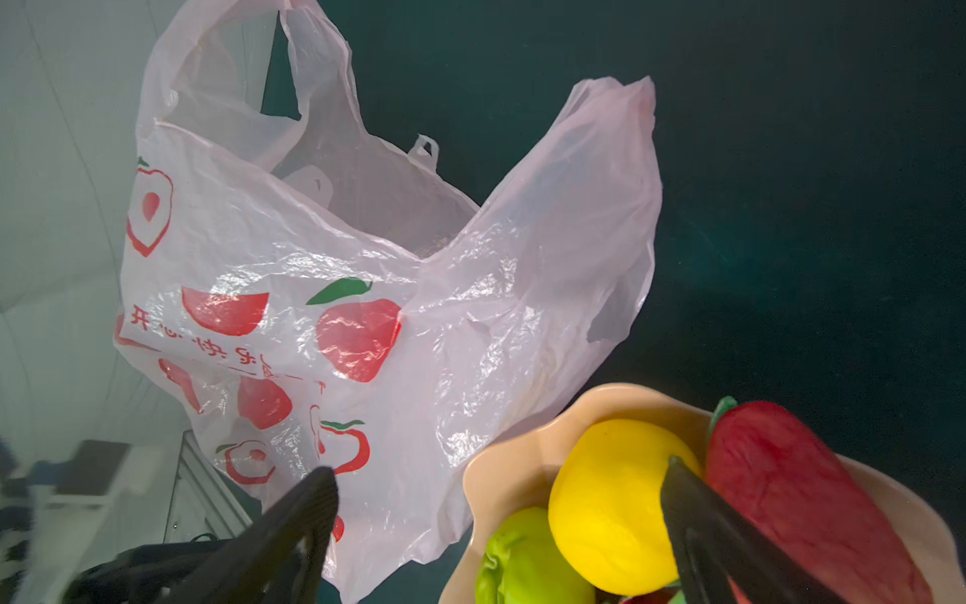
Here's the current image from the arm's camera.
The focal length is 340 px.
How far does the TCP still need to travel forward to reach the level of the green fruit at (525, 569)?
approx. 3.3cm
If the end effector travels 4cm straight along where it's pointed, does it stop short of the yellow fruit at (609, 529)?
nope
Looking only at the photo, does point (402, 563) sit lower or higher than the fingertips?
lower
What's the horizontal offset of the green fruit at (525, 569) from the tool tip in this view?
right 1.6cm
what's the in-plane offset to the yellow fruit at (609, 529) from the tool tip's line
right 4.7cm, down 5.2cm
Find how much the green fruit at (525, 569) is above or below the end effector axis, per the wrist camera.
down 10.7cm
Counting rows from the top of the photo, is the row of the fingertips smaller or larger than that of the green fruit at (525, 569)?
smaller
